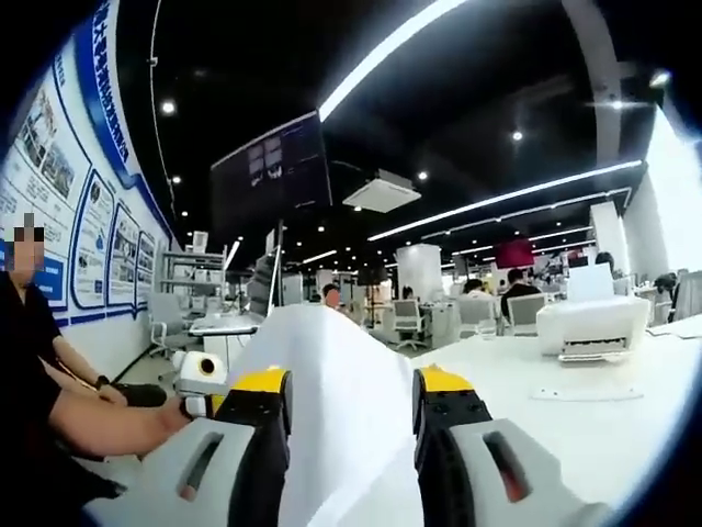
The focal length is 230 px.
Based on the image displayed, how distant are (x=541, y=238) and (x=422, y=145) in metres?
4.674

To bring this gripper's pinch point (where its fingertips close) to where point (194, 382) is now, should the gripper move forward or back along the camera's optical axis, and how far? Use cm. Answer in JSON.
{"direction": "forward", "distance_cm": 9.3}

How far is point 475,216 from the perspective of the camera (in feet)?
14.928

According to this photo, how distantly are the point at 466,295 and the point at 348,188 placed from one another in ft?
7.706

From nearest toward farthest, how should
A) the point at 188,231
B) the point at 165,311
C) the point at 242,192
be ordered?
the point at 242,192
the point at 165,311
the point at 188,231

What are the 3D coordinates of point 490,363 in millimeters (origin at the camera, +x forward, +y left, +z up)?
(553, -413, -287)

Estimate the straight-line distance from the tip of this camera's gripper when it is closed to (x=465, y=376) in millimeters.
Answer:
528

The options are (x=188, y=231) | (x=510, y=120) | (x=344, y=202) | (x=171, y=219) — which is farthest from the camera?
(x=188, y=231)

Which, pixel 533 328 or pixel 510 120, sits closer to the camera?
pixel 533 328

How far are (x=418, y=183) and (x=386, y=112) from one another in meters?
1.604

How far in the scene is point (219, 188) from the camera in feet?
2.784

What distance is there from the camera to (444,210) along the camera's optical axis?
169.41 inches

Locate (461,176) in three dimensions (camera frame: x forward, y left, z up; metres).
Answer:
(3.186, -1.745, 1.446)

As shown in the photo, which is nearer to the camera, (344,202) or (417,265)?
(344,202)

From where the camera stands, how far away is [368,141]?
260.8cm

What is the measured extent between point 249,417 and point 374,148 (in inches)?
124.48

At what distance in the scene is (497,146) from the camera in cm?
235.4

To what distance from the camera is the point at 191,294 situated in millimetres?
3978

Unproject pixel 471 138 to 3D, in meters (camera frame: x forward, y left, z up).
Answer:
(2.344, -1.531, 1.643)

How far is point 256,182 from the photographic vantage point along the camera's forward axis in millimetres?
768

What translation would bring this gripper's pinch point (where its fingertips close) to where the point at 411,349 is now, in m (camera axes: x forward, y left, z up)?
(3.427, -0.983, -1.303)

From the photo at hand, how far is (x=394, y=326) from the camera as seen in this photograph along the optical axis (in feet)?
12.135

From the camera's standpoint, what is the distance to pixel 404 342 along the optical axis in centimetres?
364.2

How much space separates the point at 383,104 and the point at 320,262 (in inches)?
144.56

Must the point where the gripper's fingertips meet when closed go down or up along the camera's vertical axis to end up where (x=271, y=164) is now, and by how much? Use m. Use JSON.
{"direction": "up", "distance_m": 0.422}

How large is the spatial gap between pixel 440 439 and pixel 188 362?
1.040ft
